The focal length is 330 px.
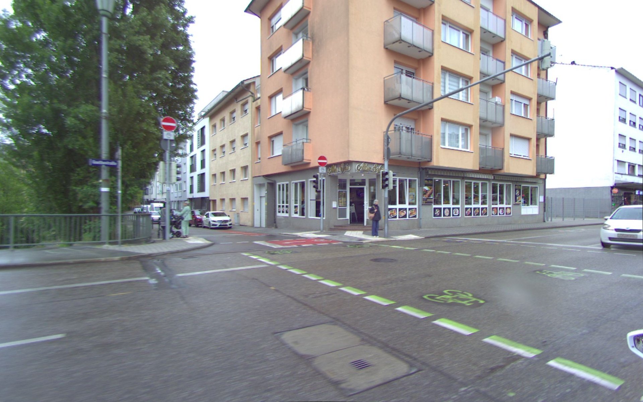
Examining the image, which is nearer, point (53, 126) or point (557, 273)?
point (557, 273)

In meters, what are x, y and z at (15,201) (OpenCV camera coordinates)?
(-24.61, -0.15, 26.28)

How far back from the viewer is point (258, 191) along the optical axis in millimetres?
28118

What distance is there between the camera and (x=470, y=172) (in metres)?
22.3

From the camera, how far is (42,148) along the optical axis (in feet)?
43.7

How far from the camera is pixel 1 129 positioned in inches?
495

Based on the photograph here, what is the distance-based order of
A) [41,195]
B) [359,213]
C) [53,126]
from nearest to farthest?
[53,126] < [41,195] < [359,213]

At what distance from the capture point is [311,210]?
20.8 meters

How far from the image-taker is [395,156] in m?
18.4

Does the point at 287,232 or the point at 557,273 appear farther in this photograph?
the point at 287,232

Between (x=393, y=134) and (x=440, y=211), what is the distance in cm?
664

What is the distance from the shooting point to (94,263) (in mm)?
8031

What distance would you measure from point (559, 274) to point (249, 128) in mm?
25128

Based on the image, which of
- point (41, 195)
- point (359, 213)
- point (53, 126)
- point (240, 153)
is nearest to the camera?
point (53, 126)

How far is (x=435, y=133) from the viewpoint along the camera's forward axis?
19.0m

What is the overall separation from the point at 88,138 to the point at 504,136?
79.9 feet

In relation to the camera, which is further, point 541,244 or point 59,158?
point 59,158

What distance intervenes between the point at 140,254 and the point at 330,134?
36.7ft

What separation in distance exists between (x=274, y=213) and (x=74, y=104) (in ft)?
44.5

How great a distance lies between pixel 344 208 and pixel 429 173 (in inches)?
231

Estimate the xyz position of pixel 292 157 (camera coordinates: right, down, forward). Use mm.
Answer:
(-1929, -2696, 20266)

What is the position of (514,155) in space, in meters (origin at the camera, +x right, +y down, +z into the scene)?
(13.90, -3.36, 24.06)

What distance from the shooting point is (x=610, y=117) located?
37427 mm
